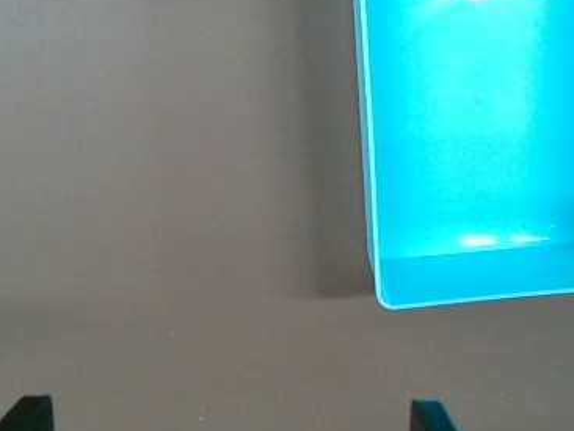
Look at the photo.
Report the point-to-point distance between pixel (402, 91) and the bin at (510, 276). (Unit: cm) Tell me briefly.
Looks like 19.3 centimetres.
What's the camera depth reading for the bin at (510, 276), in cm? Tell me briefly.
Roughly 53.8 centimetres from the viewpoint.
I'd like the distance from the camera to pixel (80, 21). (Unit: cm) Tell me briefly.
Roughly 53.8 centimetres from the viewpoint.
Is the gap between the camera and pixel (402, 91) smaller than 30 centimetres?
no
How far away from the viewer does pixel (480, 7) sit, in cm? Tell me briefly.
Estimated at 54.6 centimetres.
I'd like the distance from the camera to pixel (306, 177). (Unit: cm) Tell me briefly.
Roughly 57.8 centimetres from the viewpoint.
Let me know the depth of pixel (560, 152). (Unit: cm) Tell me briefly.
Approximately 58.0 centimetres.
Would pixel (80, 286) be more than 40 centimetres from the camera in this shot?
yes
